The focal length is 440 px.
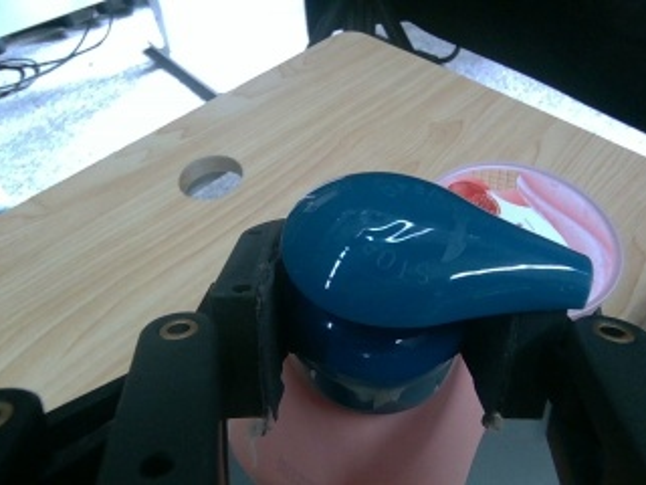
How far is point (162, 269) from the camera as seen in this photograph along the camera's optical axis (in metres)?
0.291

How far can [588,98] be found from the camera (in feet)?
3.577

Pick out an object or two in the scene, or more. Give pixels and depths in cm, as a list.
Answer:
- pink bottle (360,429): 9.8 cm

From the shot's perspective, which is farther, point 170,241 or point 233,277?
point 170,241

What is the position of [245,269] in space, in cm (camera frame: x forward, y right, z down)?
(8.4, -1.5, 0.5)

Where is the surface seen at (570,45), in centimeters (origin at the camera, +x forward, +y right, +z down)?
(105.4, 60.4, -48.1)

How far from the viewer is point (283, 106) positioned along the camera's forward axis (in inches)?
15.73

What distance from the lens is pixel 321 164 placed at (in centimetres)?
34.8

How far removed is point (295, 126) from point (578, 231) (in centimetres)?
24.5

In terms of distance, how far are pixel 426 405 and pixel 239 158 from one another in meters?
0.292

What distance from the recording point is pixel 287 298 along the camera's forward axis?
9.1 centimetres

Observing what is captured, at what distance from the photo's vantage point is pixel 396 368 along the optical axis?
0.085m

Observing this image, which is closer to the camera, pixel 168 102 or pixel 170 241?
pixel 170 241

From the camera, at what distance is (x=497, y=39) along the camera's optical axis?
1.187 meters

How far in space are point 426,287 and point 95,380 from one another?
0.233 meters

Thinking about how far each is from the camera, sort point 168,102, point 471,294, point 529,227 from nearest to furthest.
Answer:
point 471,294, point 529,227, point 168,102

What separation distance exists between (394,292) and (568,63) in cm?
125.8

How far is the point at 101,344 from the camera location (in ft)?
0.850
